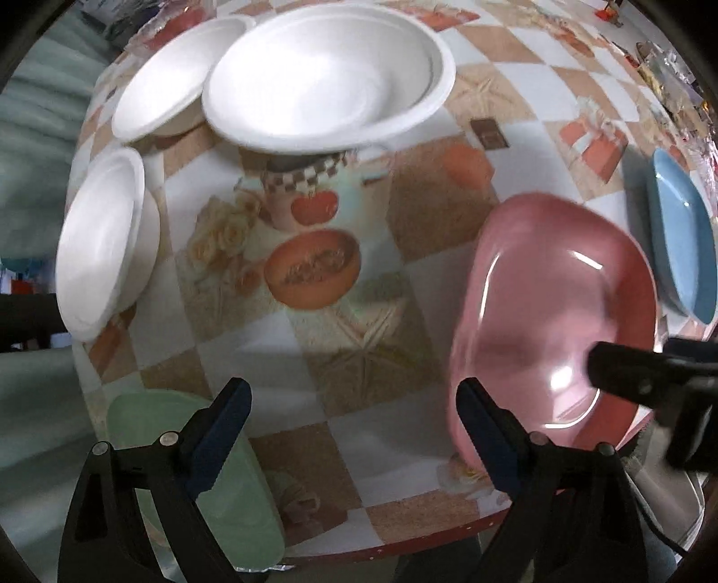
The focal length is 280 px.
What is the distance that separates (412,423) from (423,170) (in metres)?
0.189

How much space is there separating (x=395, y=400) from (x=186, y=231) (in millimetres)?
222

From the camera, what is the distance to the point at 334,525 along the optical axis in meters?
0.193

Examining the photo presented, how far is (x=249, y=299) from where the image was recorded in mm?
199

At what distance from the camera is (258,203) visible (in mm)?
198

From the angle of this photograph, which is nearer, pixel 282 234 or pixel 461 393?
pixel 461 393

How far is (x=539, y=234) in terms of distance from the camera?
0.161m

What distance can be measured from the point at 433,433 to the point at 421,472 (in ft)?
0.121

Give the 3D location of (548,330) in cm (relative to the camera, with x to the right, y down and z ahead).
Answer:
(14.0, 1.8, 16.1)

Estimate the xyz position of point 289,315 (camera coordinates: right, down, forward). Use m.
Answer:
(-0.046, 0.007, 0.196)

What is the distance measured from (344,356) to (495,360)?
105 millimetres

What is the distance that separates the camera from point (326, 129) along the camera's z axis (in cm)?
19.2

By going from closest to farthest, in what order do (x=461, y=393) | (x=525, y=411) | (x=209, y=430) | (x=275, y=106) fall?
(x=209, y=430) → (x=461, y=393) → (x=525, y=411) → (x=275, y=106)

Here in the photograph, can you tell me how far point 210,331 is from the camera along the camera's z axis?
7.97 inches

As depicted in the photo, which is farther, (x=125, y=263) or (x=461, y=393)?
(x=125, y=263)

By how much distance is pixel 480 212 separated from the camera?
18.3 centimetres

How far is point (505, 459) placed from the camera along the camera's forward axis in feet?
0.213

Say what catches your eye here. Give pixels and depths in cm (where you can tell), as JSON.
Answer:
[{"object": "pink plate", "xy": [552, 323], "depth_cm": 16.1}, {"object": "large white bowl", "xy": [323, 76], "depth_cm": 19.3}, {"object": "checkered cloth", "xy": [359, 359], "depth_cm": 19.2}, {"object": "pale green plate", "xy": [225, 485]}]
